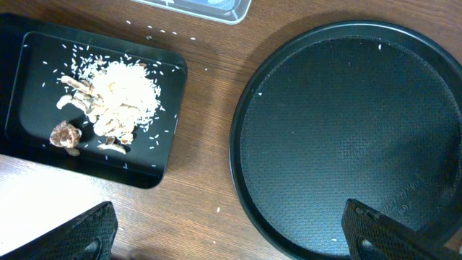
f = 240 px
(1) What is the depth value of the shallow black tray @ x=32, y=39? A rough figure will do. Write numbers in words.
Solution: Thirty-five centimetres.
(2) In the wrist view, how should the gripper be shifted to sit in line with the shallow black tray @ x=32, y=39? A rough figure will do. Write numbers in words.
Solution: Left: thirty centimetres, then up: four centimetres.
